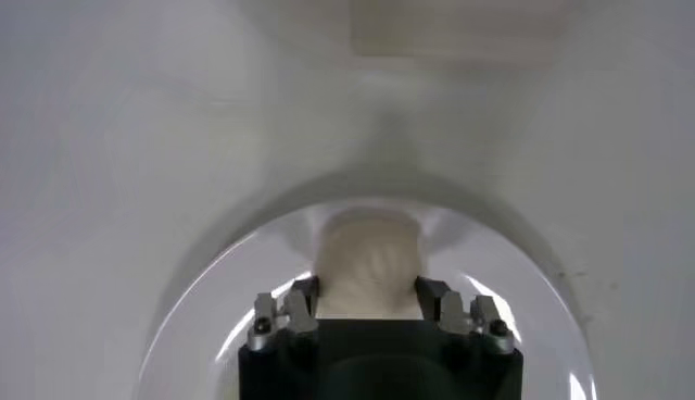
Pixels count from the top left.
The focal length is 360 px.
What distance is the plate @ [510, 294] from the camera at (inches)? 10.1 inches
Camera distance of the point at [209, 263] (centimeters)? 25.2 centimeters
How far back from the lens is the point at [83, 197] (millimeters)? 246 millimeters
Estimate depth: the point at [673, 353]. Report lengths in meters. 0.277 meters
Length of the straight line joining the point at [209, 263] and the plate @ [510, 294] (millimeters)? 218 millimeters
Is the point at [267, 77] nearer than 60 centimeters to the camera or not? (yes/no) yes
